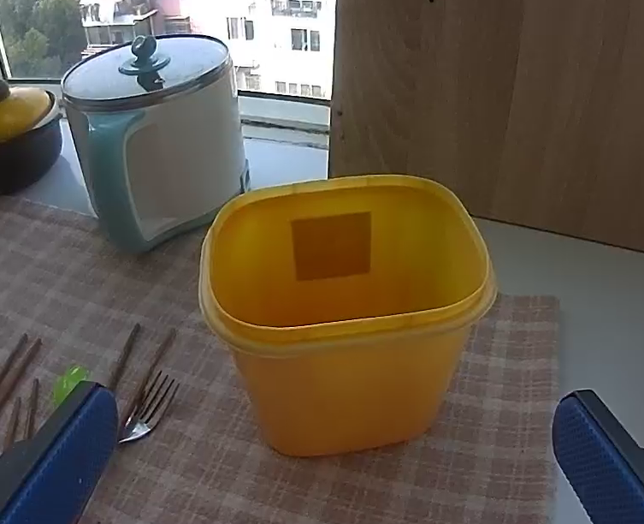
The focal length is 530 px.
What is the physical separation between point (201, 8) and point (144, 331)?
1.441 feet

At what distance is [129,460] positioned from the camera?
326mm

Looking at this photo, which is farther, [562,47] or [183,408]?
[562,47]

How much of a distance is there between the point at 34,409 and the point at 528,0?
0.524 metres

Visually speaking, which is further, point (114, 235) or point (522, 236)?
point (522, 236)

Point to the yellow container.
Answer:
(349,315)

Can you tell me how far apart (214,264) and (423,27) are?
306mm

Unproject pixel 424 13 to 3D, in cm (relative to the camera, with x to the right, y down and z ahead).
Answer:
(9.2, -22.1, 42.7)

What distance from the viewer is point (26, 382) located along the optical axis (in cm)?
37.0

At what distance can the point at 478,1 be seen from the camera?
404mm

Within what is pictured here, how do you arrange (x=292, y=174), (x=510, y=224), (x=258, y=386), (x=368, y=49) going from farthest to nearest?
(x=292, y=174), (x=510, y=224), (x=368, y=49), (x=258, y=386)

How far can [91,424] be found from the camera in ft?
0.332

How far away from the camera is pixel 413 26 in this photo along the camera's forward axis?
1.432 feet

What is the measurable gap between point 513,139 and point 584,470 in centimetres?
42.0

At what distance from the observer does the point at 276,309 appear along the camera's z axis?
35.5 cm

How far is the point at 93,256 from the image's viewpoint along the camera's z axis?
0.478 meters

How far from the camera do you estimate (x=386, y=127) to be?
49.8 cm

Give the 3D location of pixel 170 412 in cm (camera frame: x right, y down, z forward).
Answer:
(-10.8, 10.8, 35.6)
